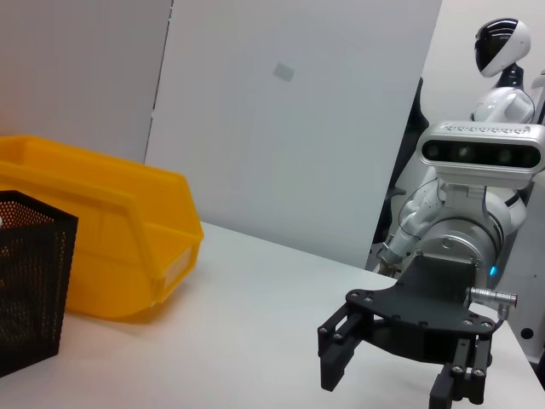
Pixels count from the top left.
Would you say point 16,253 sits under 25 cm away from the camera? No
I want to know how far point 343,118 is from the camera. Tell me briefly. Roughly 80.5 cm from the viewpoint.
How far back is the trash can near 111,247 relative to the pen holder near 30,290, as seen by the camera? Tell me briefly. I'd say 8.6 cm.
